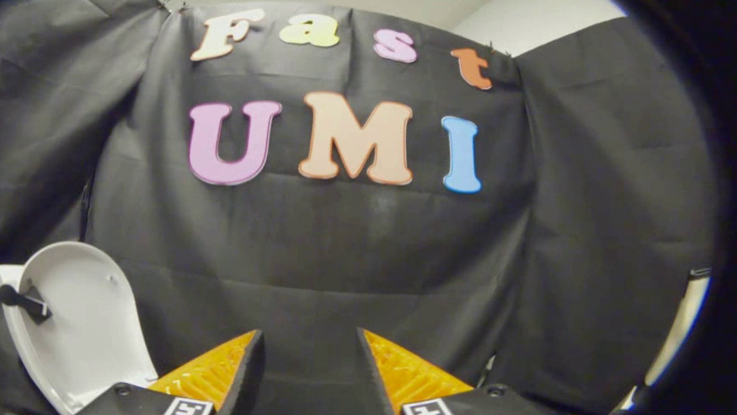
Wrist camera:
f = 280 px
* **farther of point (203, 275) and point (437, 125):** Point (437, 125)
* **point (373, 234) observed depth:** 30.2 inches
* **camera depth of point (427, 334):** 30.6 inches
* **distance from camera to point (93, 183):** 22.2 inches
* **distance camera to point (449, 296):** 32.6 inches
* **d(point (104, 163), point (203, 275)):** 22.6 inches
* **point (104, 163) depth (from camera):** 23.0 inches
